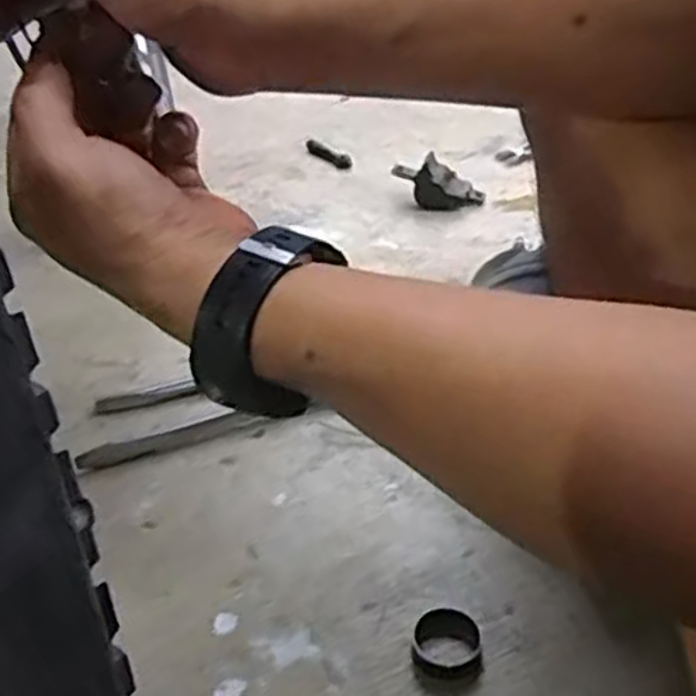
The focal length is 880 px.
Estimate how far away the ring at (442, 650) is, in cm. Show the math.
Opposite edges: (446, 607), (446, 683)
Real size ≈ 3.4 cm
Apparent size = 683 - 607 = 76 px
Distance = focal length · real size / apparent size = 880 · 3.4 / 76 = 39.4 cm
